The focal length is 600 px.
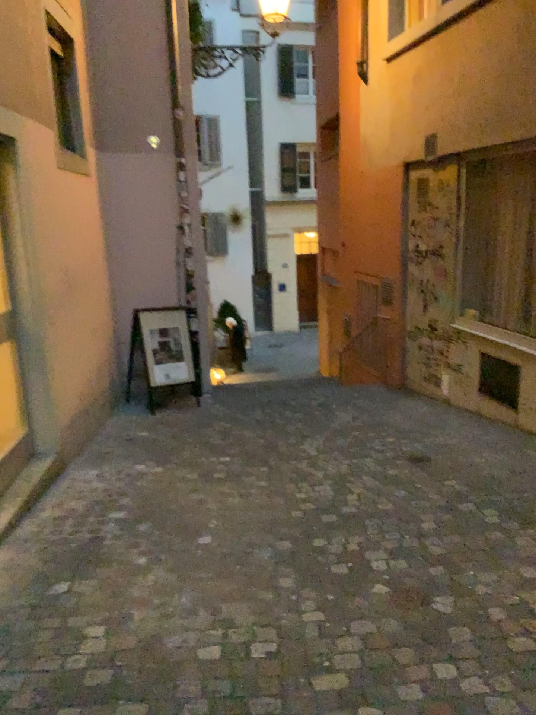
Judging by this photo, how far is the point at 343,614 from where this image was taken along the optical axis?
249 centimetres

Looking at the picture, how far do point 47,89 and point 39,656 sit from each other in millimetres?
3915

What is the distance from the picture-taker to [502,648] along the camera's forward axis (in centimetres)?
219

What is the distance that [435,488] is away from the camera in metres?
3.88

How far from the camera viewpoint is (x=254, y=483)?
4219 mm

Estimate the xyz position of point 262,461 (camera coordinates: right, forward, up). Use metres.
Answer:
(-0.03, 4.69, -0.88)

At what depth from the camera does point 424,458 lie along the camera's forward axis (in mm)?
4508

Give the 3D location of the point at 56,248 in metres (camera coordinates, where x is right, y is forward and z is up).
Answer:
(-1.60, 4.52, 0.77)

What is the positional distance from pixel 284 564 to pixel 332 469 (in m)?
1.50

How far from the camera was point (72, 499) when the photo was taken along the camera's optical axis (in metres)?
3.97

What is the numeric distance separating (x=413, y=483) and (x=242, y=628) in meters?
1.93

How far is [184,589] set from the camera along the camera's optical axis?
2.76 meters

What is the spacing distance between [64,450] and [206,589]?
225cm

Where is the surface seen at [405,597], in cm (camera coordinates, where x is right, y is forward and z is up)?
(60, 258, -108)

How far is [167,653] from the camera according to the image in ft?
7.45

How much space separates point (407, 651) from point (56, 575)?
1731mm

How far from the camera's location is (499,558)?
2.88 meters

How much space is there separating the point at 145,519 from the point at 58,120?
319cm
